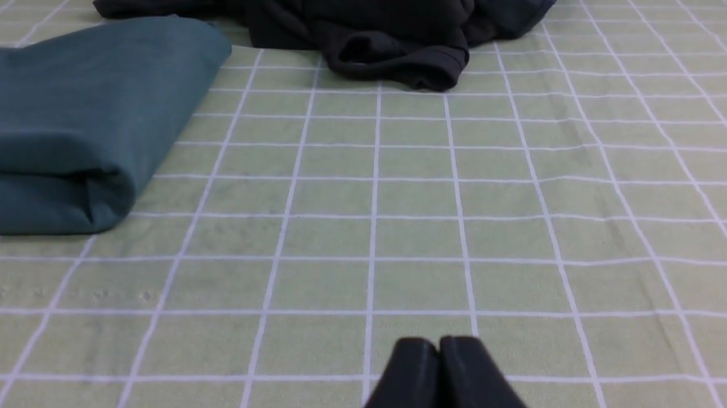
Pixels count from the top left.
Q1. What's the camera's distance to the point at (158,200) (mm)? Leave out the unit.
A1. 467

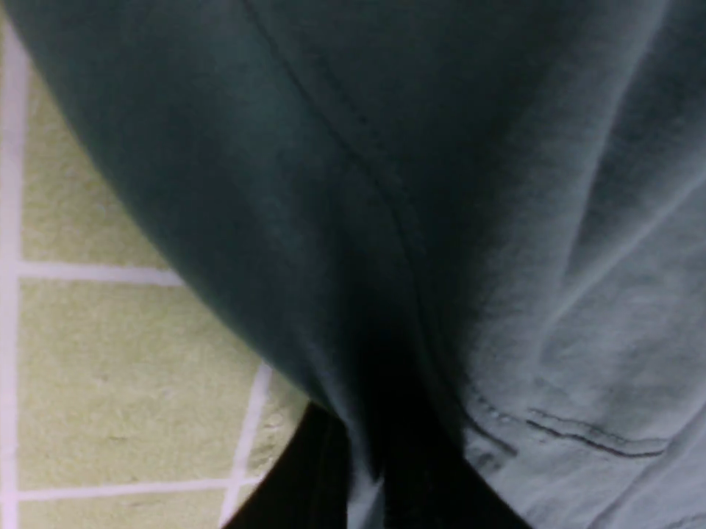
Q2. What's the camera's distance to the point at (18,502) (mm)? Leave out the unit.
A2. 113

